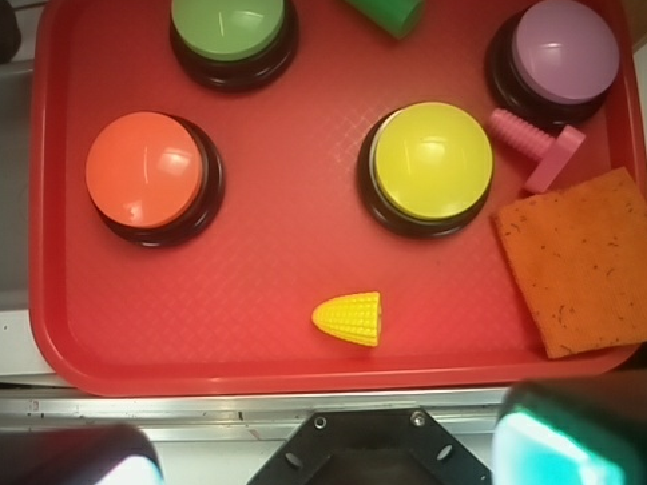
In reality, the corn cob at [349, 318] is 28 mm wide.
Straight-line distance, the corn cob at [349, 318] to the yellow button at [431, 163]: 104 mm.
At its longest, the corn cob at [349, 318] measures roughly 42 mm.
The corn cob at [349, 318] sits 268 mm from the camera.
